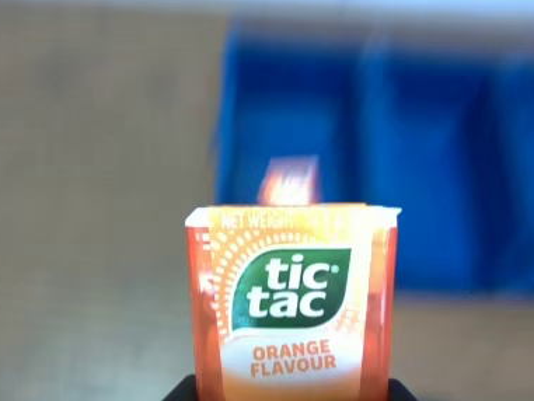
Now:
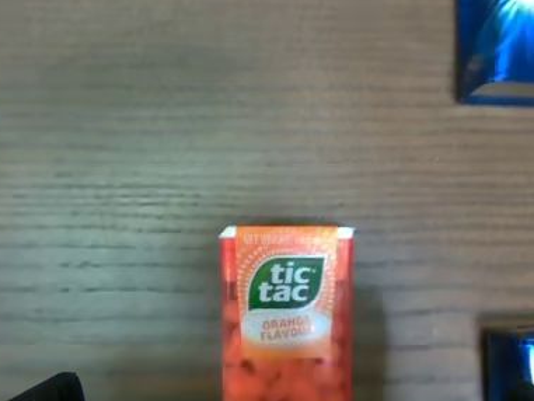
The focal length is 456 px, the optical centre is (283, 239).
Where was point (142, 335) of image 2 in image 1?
out of view
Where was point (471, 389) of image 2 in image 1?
out of view
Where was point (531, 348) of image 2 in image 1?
out of view
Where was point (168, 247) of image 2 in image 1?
out of view
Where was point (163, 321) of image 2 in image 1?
out of view
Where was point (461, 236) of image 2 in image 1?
out of view
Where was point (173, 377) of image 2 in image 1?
out of view
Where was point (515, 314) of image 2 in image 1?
out of view
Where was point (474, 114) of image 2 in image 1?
out of view
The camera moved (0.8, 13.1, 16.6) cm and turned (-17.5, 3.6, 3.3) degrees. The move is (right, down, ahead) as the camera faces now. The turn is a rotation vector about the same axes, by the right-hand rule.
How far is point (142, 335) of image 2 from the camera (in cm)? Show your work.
Same point in image 1: out of view, so can't triangulate
Depth ~ 13.8 cm
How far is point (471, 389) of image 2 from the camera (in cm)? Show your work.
Same point in image 1: out of view, so can't triangulate
Depth ~ 15.0 cm
